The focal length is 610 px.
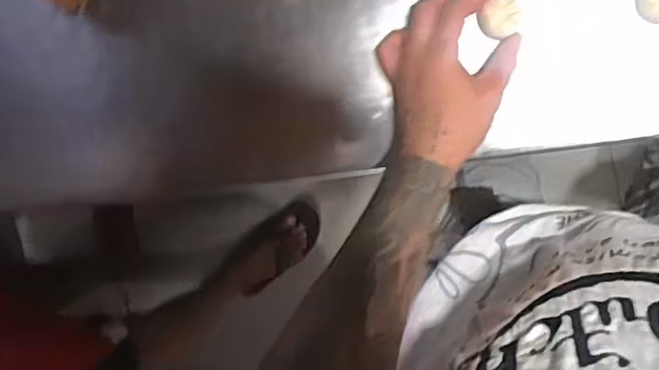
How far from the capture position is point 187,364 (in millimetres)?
1475

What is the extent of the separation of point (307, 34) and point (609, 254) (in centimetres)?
30.9

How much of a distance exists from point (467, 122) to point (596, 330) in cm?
19.4

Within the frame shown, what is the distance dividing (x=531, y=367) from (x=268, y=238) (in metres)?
1.133

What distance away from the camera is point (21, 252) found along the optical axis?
1475mm

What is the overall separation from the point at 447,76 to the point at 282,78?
0.173 m

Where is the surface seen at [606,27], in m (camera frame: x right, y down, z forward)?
(0.249, -0.141, 0.510)

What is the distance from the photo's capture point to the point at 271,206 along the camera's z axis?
1.730 meters

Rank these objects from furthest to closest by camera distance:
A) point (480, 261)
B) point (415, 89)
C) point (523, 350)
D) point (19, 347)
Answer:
point (19, 347) > point (480, 261) > point (415, 89) > point (523, 350)

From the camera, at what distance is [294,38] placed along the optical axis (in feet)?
1.776

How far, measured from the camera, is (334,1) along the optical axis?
0.520 m

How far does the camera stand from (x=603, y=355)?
309 millimetres

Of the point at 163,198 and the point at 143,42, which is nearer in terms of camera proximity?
the point at 143,42

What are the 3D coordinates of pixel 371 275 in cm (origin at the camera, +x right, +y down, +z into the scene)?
(3.0, 6.0, 42.3)

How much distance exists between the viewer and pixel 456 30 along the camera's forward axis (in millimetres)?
465

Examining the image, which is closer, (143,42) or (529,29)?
(529,29)

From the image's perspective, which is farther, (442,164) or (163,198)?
(163,198)

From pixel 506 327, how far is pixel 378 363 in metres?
0.089

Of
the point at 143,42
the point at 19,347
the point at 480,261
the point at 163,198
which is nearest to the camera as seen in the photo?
the point at 480,261

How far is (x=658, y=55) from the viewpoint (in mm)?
499

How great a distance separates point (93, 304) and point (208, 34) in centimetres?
114.8

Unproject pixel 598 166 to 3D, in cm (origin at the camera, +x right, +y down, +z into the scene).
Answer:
(56.5, -3.6, 121.9)

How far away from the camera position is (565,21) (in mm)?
516
